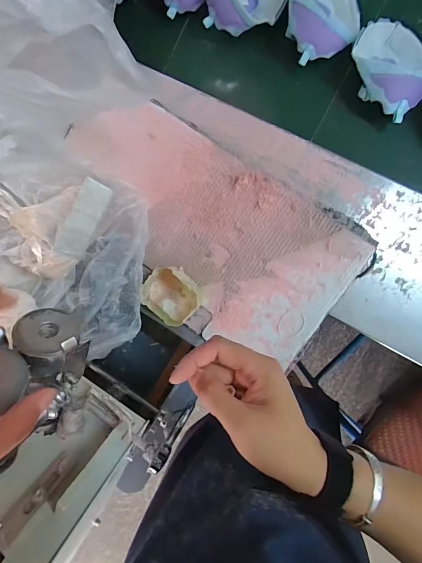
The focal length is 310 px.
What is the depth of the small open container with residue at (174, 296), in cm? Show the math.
Opposite edges: (148, 275), (193, 313)
True size ~ 9.9 cm
Size in the image = sqrt((193 - 148)**2 + (313 - 275)**2) = 59 px
Distance = focal length * true size / size in the image = 310 * 9.9 / 59 = 52.0 cm
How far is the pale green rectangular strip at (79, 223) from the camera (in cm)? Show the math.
Opposite edges: (101, 183), (61, 256)
True size ~ 8.3 cm
Size in the image = sqrt((101 - 61)**2 + (256 - 183)**2) = 83 px
Distance = focal length * true size / size in the image = 310 * 8.3 / 83 = 31.0 cm
